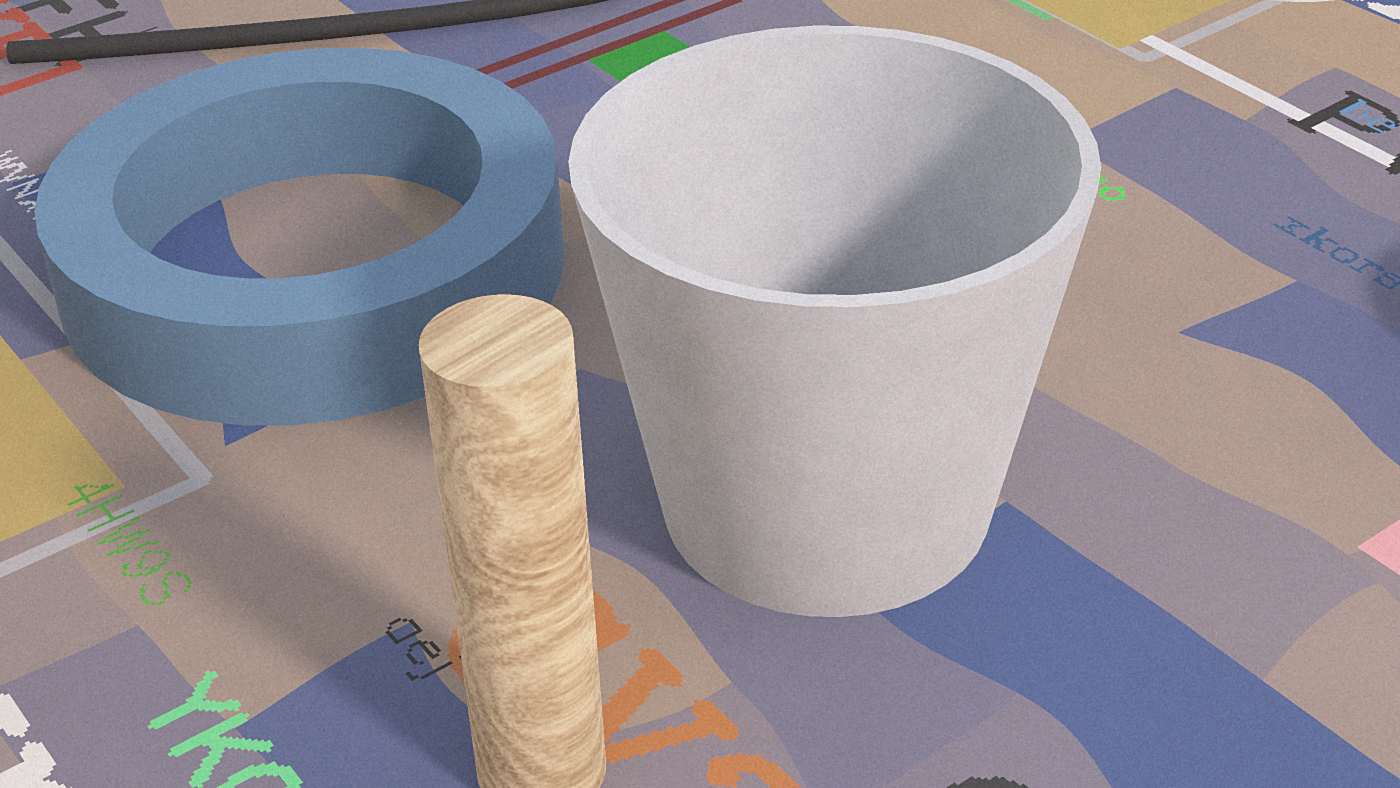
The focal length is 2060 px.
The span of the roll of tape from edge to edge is 0.102 m.
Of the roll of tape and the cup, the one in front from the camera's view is the cup.
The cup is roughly 0.077 m across.
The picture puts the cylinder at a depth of 0.284 m.
